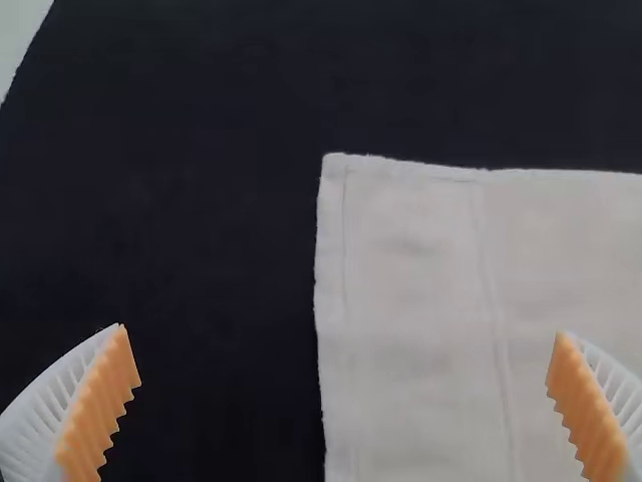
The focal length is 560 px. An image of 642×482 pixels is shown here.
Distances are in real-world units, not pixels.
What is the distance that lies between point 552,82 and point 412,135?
0.133m

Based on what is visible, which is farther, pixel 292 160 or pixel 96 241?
pixel 292 160

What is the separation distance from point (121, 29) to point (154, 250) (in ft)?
0.625

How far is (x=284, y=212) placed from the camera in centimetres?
27.5

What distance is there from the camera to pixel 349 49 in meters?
0.346

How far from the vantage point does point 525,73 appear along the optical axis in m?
0.360

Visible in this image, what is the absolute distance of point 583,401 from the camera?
10.8 cm

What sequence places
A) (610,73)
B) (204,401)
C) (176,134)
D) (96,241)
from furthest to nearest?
(610,73) → (176,134) → (96,241) → (204,401)

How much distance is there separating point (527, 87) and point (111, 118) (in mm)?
273

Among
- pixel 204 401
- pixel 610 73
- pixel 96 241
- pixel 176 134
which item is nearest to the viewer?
pixel 204 401

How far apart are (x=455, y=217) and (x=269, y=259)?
10.0 centimetres

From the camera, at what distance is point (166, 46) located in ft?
1.079

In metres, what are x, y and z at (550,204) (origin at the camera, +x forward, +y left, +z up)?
(0.301, -0.118, 0.027)

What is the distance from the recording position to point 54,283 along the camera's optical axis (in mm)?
237

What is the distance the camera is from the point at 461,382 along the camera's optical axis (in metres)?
0.241

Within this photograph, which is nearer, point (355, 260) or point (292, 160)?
point (355, 260)

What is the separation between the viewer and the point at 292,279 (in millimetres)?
257

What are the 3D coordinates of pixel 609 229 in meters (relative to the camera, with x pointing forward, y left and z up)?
(0.299, -0.158, 0.013)

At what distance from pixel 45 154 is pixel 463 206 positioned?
242 millimetres

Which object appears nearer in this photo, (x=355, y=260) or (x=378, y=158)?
(x=355, y=260)

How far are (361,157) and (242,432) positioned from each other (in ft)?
0.522

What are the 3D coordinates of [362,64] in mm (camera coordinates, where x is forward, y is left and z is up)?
(339, -11, 119)

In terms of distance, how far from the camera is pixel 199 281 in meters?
0.250
